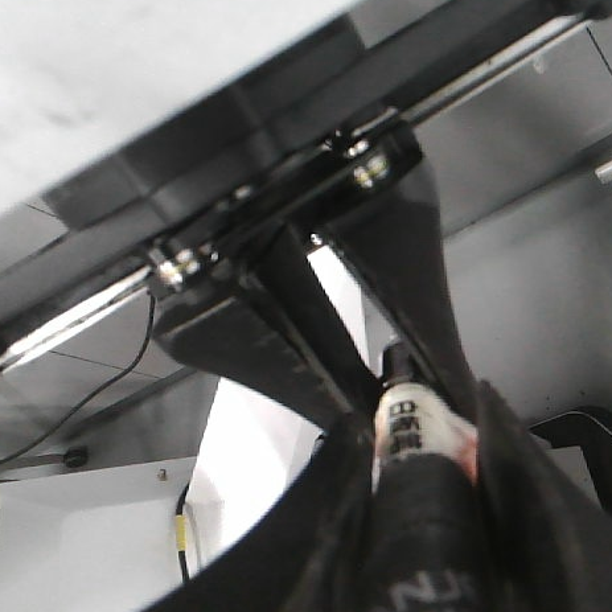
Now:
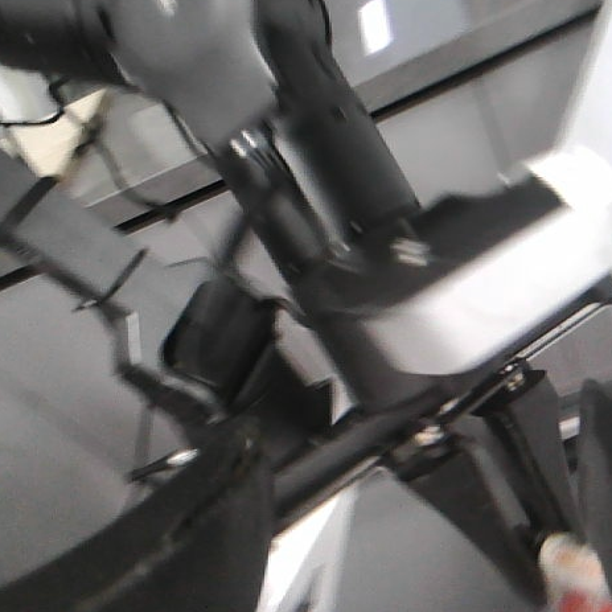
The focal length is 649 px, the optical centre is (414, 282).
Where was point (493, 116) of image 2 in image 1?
out of view
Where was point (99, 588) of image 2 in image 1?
on the gripper
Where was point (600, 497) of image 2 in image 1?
on the gripper
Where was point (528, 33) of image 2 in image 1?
out of view
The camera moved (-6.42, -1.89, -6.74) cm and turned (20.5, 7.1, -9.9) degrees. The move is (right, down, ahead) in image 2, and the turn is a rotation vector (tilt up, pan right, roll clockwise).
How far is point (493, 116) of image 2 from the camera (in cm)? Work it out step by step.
Same point in image 1: out of view, so can't triangulate
Estimated depth ≈ 82.1 cm
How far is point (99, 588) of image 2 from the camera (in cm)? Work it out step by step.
Same point in image 1: it moves with the camera, so can't triangulate
Estimated depth ≈ 6.6 cm
